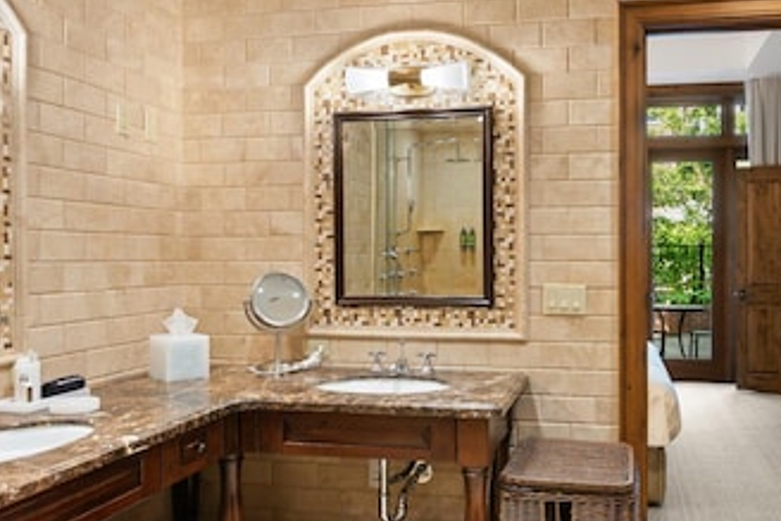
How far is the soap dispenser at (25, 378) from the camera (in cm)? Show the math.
Endpoints: (27, 352), (28, 404)
True span ~ 15.6 cm
Span in pixels = sqrt((28 - 27)**2 + (404 - 352)**2) = 52 px
Focal length ~ 720 px
Depth = focal length * true span / span in pixels = 720 * 15.6 / 52 = 216.0 cm
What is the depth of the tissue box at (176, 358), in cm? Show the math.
Endpoints: (149, 357), (210, 357)
True span ~ 22.7 cm
Span in pixels = 210 - 149 = 61 px
Depth = focal length * true span / span in pixels = 720 * 22.7 / 61 = 267.9 cm
